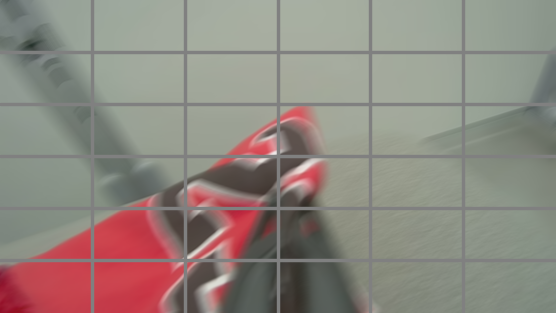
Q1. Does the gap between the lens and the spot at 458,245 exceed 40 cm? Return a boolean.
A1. false

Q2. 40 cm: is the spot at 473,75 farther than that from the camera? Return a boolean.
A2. true

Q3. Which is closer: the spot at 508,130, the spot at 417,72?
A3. the spot at 417,72

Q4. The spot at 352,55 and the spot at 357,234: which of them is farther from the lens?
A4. the spot at 352,55

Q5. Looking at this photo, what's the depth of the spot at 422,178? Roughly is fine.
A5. 28 cm

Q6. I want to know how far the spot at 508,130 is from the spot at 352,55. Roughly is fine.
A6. 53 cm

